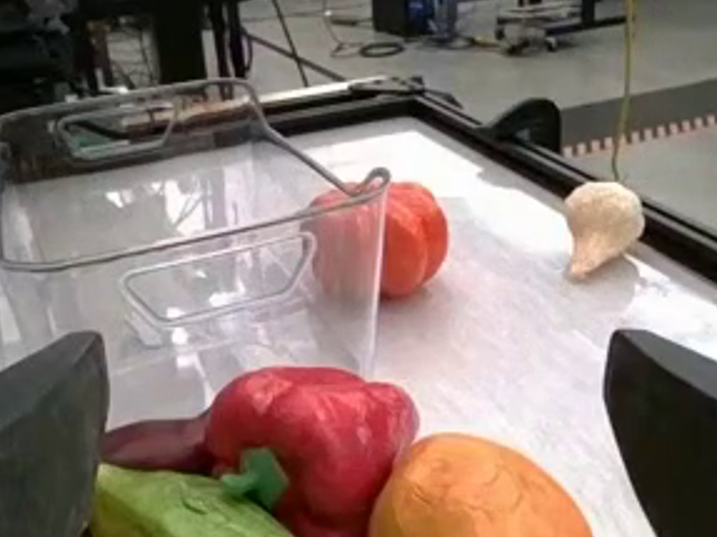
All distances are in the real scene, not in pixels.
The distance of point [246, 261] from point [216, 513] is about 4.4 inches.
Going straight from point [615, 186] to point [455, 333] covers 5.9 inches.
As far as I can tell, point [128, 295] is 12.6 inches from the camera.
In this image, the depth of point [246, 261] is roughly 13.3 inches.
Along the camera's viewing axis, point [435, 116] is 32.0 inches out.
